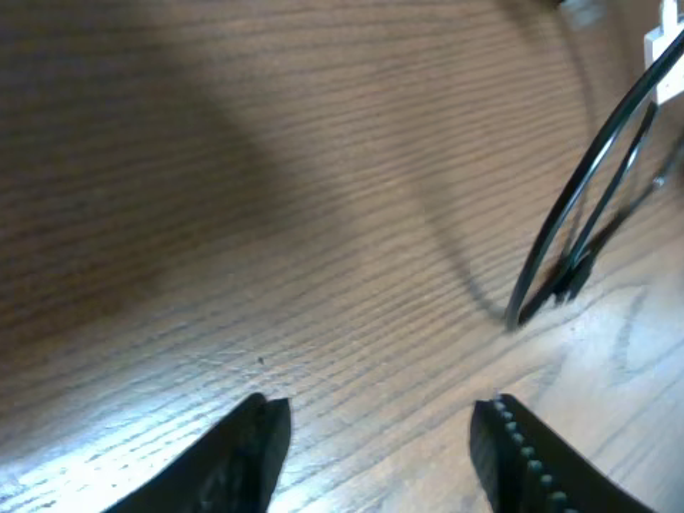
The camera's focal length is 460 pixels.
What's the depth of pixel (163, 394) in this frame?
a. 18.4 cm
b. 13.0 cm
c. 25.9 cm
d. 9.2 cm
b
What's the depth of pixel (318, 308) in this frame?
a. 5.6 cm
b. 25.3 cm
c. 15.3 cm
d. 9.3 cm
c
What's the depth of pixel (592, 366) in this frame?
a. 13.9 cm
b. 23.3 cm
b
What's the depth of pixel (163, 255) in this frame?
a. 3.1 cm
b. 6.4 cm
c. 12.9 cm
c
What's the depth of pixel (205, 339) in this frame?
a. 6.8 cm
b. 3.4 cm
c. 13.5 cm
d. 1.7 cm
c
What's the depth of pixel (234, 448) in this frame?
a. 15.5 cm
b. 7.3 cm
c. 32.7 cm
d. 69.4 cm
b
